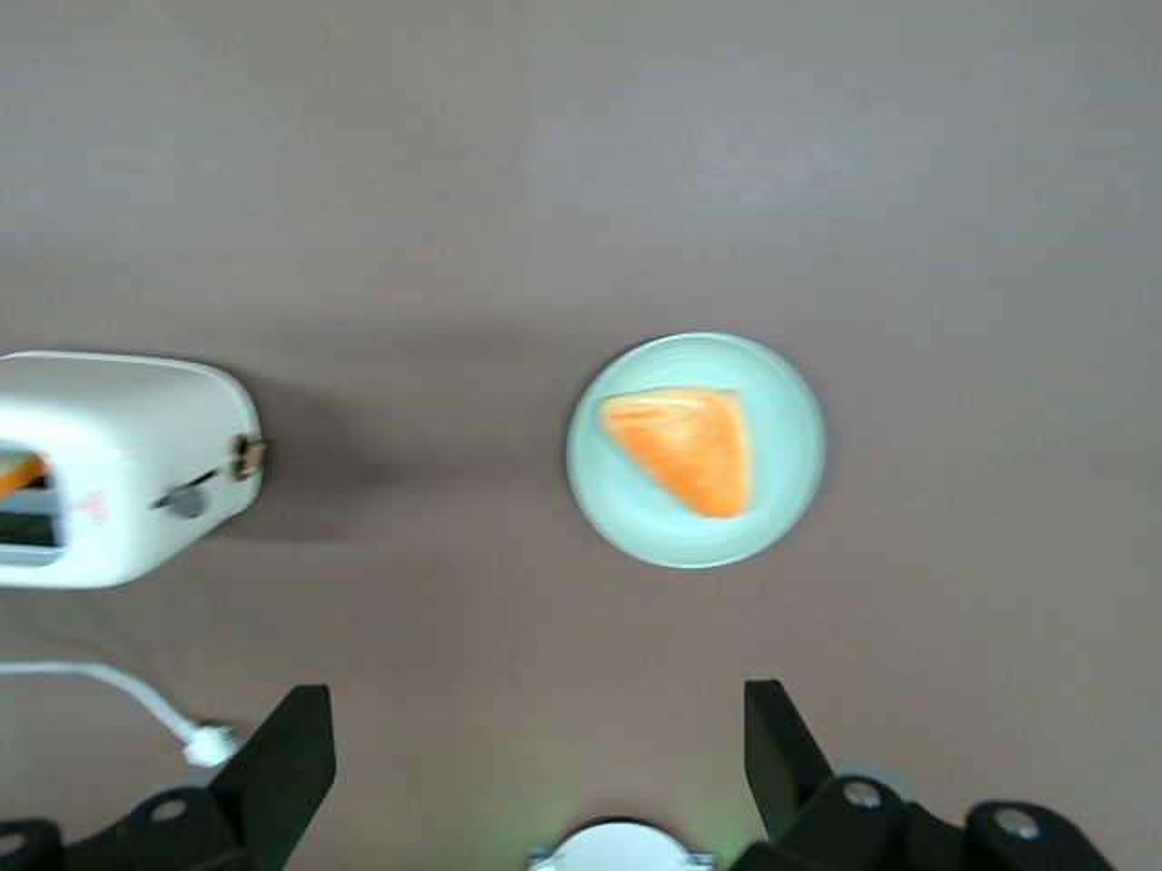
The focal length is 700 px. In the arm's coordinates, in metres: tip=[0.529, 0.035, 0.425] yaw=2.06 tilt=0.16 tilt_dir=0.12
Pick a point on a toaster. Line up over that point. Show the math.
Toaster: at (109, 456)
Where the gripper would land: (610, 355)
Gap right in the picture ~ -0.310 m
Gap up in the picture ~ -0.032 m
Picture right, in the arm's axes = (cos(yaw), sin(yaw)) = (cos(2.06), sin(2.06)) = (-0.470, 0.883)
Picture up, in the arm's axes = (-sin(yaw), cos(yaw)) = (-0.883, -0.470)
Move = gap right * picture right + gap up * picture up = -0.310 * (-0.470, 0.883) + (-0.032) * (-0.883, -0.470) = (0.174, -0.259) m
Target = tip + move = (0.529, 0.035) + (0.174, -0.259) = (0.703, -0.224) m
Length of the move = sqrt(0.174**2 + (-0.259)**2) = 0.312 m
Lined up before moving (within 0.02 m)? 0.312 >= 0.02, so no
